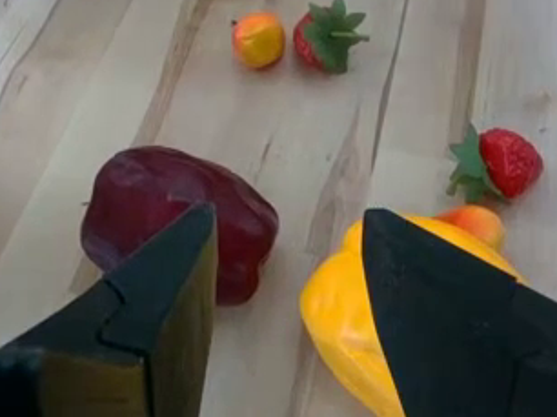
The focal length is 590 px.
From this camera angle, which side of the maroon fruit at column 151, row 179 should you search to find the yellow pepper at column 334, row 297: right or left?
right

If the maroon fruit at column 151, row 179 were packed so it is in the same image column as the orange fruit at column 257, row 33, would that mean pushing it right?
yes

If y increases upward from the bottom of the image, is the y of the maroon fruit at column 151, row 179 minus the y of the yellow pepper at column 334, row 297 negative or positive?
positive

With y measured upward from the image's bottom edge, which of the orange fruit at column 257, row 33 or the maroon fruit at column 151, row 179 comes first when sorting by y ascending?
the maroon fruit

